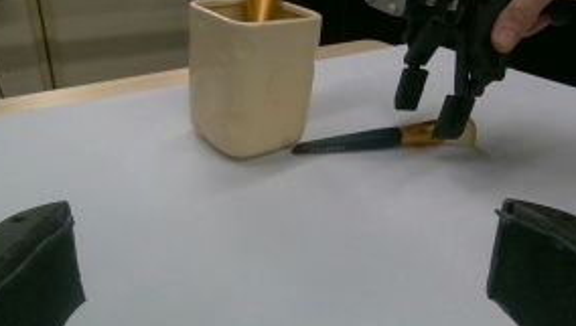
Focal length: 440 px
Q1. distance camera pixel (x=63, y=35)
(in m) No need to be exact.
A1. Looking through the camera, pixel (x=63, y=35) is about 1.38 m away.

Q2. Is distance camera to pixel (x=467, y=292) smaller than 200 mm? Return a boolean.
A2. false

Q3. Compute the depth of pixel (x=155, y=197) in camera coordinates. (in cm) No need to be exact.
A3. The depth of pixel (x=155, y=197) is 30 cm.

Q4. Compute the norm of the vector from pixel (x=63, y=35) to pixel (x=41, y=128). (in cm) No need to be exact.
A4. As the crow flies, pixel (x=63, y=35) to pixel (x=41, y=128) is 120 cm.

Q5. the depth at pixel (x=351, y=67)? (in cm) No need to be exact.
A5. Relative to the camera, pixel (x=351, y=67) sits at a depth of 59 cm.

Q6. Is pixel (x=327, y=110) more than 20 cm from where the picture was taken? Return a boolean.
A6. true

